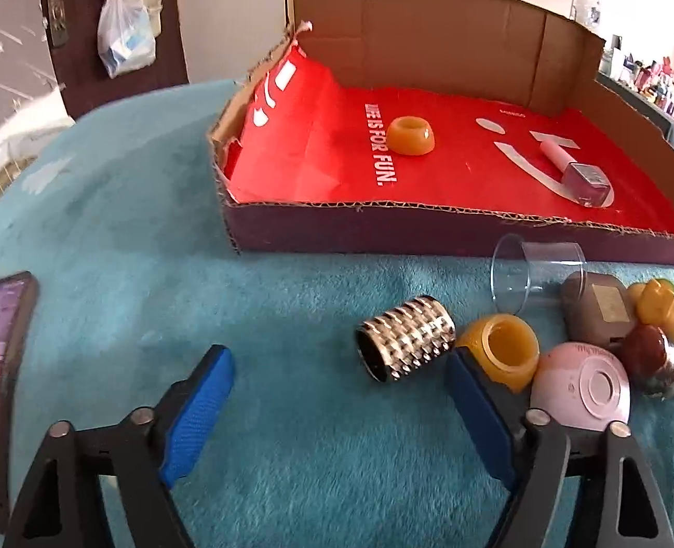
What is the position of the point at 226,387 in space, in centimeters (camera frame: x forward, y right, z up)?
(10.5, -4.0, -4.1)

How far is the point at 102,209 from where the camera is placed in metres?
0.186

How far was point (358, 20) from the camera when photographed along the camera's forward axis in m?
0.255

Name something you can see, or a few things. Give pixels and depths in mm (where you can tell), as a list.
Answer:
- clear cup (536, 271)
- pink nail polish bottle (582, 175): 183 mm
- orange cup (502, 349): 113 mm
- orange ring (411, 136)
- studded silver cylinder (406, 347): 107 mm
- pink round case (582, 391): 88 mm

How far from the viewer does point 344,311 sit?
13.8cm

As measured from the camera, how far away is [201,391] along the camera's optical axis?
0.085 metres

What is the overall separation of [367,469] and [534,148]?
0.974ft

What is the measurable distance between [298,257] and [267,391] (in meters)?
0.069

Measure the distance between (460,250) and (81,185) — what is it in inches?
11.92

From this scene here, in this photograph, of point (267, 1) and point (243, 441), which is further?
point (267, 1)

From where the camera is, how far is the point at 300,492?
3.57 inches

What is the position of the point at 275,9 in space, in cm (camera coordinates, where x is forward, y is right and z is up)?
(94.3, -24.9, 105.9)

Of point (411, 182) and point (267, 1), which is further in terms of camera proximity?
point (267, 1)

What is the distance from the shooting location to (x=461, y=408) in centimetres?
9.5

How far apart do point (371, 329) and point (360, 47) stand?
0.309 m

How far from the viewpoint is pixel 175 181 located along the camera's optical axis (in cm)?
20.2

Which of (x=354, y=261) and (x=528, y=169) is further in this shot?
(x=528, y=169)

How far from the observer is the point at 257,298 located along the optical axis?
0.464ft
